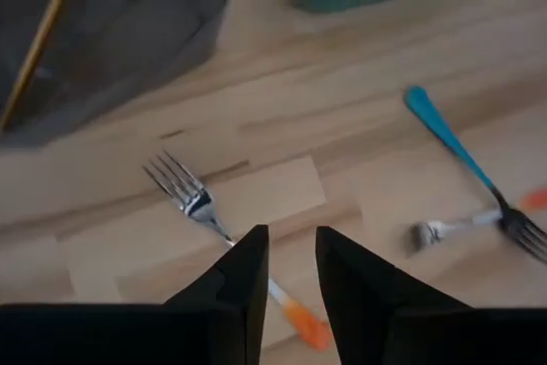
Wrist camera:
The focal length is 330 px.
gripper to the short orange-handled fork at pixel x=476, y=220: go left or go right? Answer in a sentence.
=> I'm going with right.
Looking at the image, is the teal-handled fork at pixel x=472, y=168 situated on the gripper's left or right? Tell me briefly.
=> Right, no doubt.
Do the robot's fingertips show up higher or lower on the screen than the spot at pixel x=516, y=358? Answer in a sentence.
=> In the photo, the robot's fingertips appear higher than the spot at pixel x=516, y=358.
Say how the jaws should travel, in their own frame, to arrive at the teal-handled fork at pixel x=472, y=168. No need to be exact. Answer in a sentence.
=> You'd move 175 mm right, 30 mm down and 186 mm forward.
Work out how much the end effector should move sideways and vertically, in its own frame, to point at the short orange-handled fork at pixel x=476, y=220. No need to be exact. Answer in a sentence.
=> Go 182 mm right and 77 mm down.
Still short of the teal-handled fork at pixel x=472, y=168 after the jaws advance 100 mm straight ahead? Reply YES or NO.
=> YES
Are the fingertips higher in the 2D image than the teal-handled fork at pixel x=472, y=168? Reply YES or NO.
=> NO.
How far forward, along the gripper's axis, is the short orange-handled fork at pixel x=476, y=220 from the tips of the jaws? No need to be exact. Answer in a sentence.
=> It's 175 mm.
